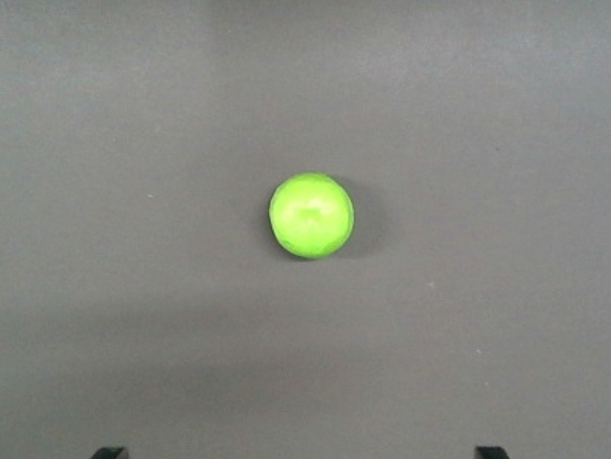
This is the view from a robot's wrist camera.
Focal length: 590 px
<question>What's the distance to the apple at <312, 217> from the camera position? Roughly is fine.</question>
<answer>52 centimetres from the camera.</answer>
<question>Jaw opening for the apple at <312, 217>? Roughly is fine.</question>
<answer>Best guess: 8 centimetres.</answer>
